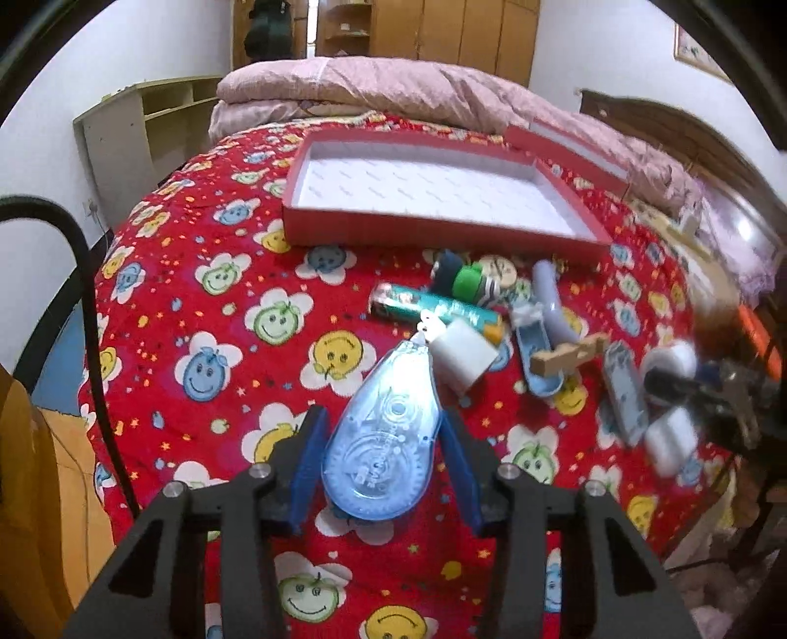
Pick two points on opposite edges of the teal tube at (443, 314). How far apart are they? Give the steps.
Real span ~ 8.1 cm
Endpoints: (370, 295), (504, 331)
Span in the image = sqrt((504 - 370)**2 + (331 - 295)**2) = 139 px
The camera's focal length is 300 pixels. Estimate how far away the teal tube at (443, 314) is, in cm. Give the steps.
Distance = focal length * real span / span in the image = 300 * 8.1 / 139 = 17.5 cm
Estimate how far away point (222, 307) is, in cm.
16.5
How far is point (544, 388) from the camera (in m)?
0.14
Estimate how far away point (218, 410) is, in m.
0.13
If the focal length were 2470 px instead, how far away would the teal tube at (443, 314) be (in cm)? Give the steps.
Distance = focal length * real span / span in the image = 2470 * 8.1 / 139 = 143.9 cm
